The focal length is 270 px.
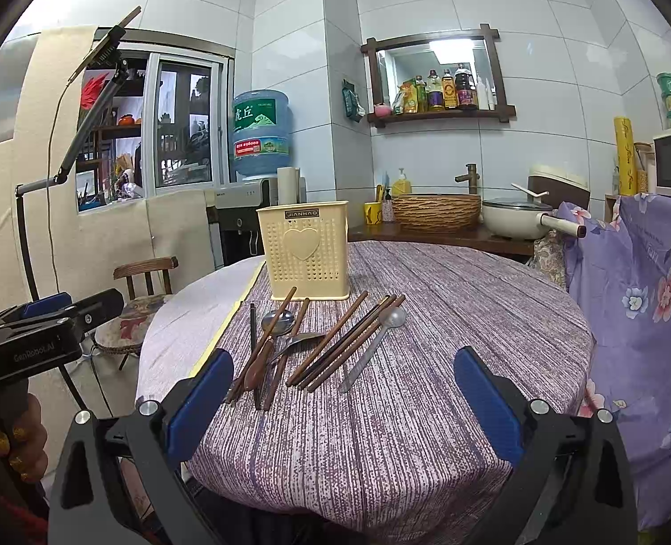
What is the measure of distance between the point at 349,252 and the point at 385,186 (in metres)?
0.765

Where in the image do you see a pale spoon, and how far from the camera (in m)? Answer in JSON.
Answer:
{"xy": [377, 341], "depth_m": 0.310}

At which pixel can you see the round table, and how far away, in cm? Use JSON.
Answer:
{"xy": [453, 304], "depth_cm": 38.7}

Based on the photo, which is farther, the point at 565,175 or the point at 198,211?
the point at 198,211

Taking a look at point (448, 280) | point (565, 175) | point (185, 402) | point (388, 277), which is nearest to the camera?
point (185, 402)

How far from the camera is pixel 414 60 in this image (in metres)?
1.090

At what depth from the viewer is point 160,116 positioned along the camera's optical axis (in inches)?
34.81

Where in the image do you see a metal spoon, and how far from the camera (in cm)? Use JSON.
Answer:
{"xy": [277, 319], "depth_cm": 34.6}

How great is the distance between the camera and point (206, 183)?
45.15 inches

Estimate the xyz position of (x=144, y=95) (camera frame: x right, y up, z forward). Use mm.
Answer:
(-810, 742, 756)

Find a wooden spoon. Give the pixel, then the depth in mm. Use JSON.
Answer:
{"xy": [257, 370], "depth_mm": 240}

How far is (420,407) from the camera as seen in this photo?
202 millimetres

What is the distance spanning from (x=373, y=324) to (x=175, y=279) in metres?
0.996

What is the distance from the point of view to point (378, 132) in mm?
1336

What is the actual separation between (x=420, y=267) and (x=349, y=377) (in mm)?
387

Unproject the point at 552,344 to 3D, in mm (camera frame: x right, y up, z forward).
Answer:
(261, -87, 245)

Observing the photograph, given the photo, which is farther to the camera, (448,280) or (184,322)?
(448,280)

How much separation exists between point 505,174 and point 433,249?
75.3cm

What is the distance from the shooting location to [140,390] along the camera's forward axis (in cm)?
22.0

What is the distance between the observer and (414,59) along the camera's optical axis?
3.567ft

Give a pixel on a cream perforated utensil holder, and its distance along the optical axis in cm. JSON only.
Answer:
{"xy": [304, 252], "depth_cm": 42.2}

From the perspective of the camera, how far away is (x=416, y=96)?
109.4 centimetres
